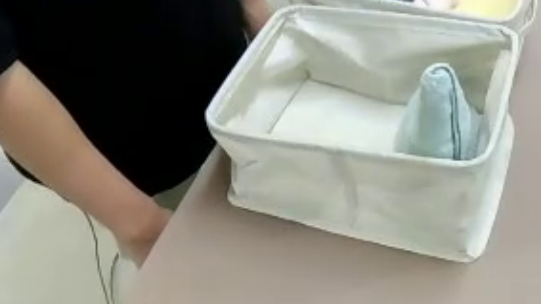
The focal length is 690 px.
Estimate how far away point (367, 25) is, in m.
0.768
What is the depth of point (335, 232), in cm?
71.0
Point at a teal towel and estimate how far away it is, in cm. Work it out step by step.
Pixel: (442, 129)
Edges: (434, 157), (458, 84)
Span in the image = sqrt((458 - 434)**2 + (157 - 84)**2) = 77 px
Real span ~ 6.8 cm
Depth = focal length * real span / span in the image = 690 * 6.8 / 77 = 60.9 cm
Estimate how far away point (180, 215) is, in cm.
73.5
